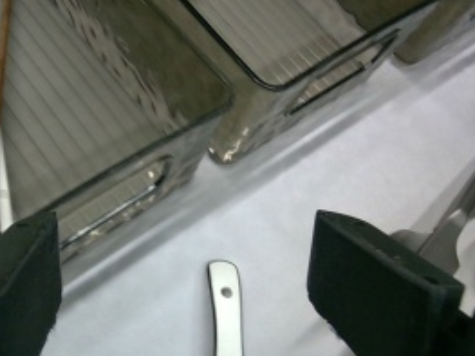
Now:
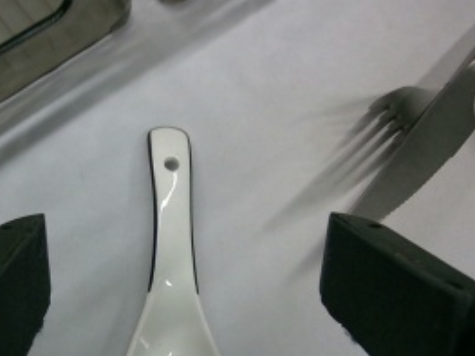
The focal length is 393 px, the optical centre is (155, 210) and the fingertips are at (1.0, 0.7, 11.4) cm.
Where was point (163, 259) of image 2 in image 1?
out of view
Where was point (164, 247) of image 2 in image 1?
out of view
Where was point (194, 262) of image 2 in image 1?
out of view
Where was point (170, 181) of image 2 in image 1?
[226, 305]
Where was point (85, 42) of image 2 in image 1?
[162, 196]
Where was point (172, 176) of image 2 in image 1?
[227, 301]
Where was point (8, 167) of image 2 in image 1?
[103, 288]
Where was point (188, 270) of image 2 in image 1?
out of view
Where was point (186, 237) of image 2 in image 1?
[238, 350]
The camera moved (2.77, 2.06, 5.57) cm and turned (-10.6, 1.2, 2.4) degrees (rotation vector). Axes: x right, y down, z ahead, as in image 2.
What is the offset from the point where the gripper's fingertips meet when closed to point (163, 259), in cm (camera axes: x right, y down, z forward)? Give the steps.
Same point in image 1: out of view, so can't triangulate
Depth by eye ≈ 14.7 cm
Right of the camera = (x - centre x) × depth / focal length = (163 - 155) × 14.7 / 393 = 0.3 cm
Down from the camera = (y - centre y) × depth / focal length = (259 - 210) × 14.7 / 393 = 1.8 cm
From the fingertips = (right, down, depth) - fingertips = (0.3, 1.8, 14.7) - (1.0, 0.7, 11.4) = (-0.7, 1.1, 3.3) cm
Would closing now pinch that exact spot? no
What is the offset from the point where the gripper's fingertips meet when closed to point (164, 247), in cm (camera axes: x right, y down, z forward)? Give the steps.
Same point in image 1: out of view, so can't triangulate
Depth by eye ≈ 14.7 cm
Right of the camera = (x - centre x) × depth / focal length = (164 - 155) × 14.7 / 393 = 0.3 cm
Down from the camera = (y - centre y) × depth / focal length = (247 - 210) × 14.7 / 393 = 1.4 cm
From the fingertips = (right, down, depth) - fingertips = (0.3, 1.4, 14.7) - (1.0, 0.7, 11.4) = (-0.7, 0.7, 3.3) cm
Would closing now pinch that exact spot? no
